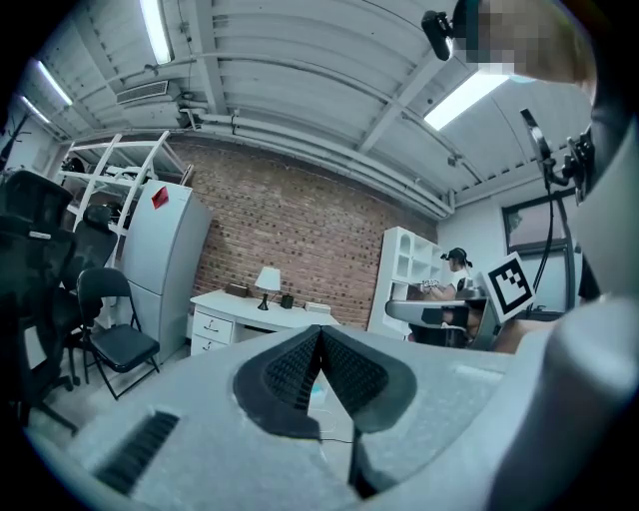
farther from camera (the spot at pixel <371, 178> vs the spot at pixel <225, 188>) = The spot at pixel <371, 178>
3D dist the spot at pixel <200, 155> to the spot at pixel <225, 188> = 2.3 ft
more remote of the spot at pixel <363, 200> and the spot at pixel <229, 275> = The spot at pixel <363, 200>
the spot at pixel <392, 133> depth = 5.0 ft
